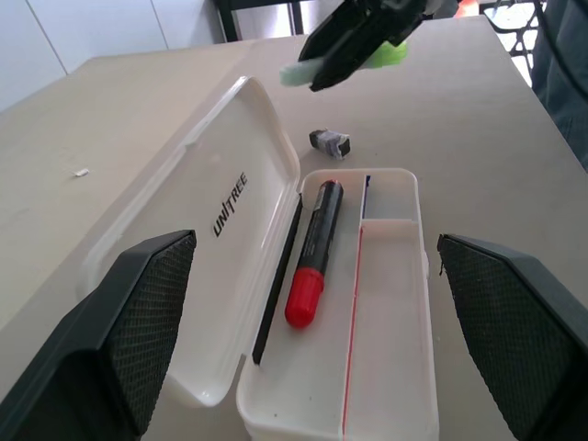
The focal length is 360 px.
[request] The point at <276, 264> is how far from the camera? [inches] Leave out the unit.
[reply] 8.7
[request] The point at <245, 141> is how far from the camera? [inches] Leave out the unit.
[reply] 8.9
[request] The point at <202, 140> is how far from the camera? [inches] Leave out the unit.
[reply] 7.2
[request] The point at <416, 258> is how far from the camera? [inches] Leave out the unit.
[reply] 8.4
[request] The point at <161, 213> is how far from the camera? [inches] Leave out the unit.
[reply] 5.8
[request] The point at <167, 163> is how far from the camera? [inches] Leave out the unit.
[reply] 6.2
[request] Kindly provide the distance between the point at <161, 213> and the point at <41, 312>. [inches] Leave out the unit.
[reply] 6.5
